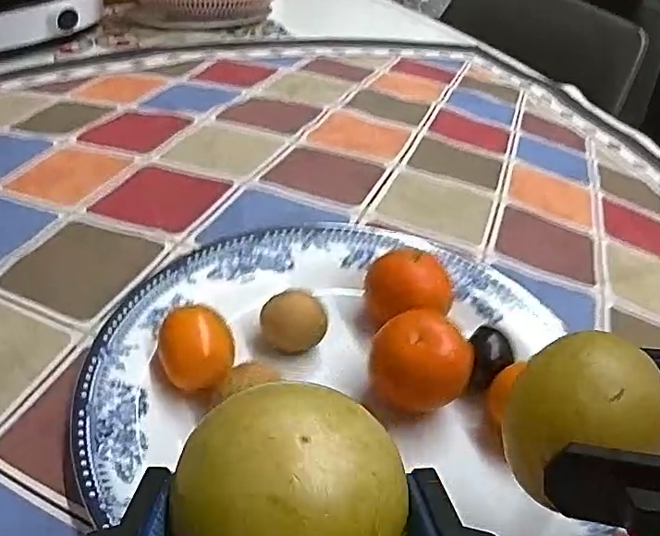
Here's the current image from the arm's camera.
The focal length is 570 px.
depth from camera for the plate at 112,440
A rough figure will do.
Approximately 18 cm.

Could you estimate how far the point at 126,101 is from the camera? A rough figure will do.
Approximately 45 cm.

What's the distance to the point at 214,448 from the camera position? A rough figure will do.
Approximately 9 cm.

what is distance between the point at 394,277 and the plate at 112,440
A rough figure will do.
Approximately 13 cm.

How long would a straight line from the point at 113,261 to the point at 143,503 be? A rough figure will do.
Approximately 21 cm.

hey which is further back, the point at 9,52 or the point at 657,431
The point at 9,52.

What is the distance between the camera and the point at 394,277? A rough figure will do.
Approximately 24 cm.

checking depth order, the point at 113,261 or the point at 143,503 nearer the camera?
The point at 143,503.

